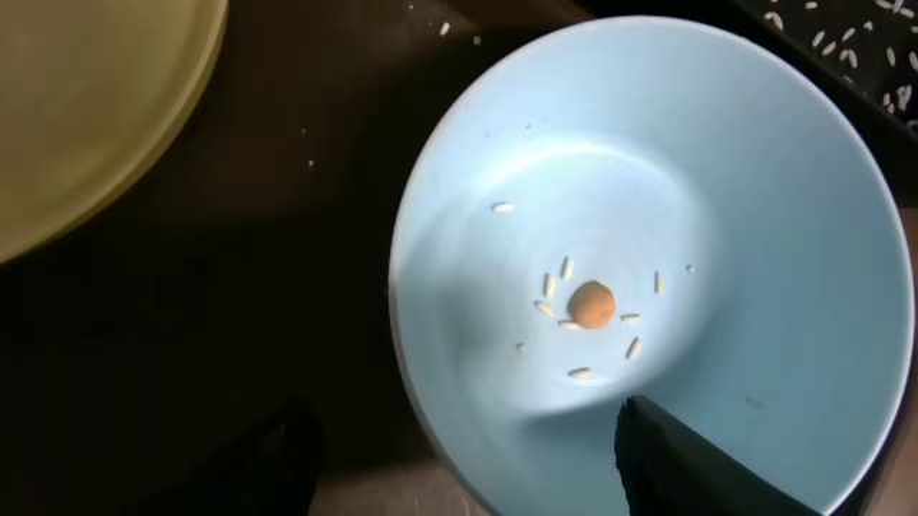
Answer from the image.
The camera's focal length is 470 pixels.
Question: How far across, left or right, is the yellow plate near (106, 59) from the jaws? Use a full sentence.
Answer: Centering the tool tip on the yellow plate calls for a sideways translation of 9.7 cm to the left.

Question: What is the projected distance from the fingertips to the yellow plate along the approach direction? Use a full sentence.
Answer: The along-axis distance from the fingertips to the yellow plate works out to 6.7 cm.

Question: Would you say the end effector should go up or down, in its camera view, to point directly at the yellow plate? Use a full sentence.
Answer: For pointing at the yellow plate, the required shift in the wrist image is up.

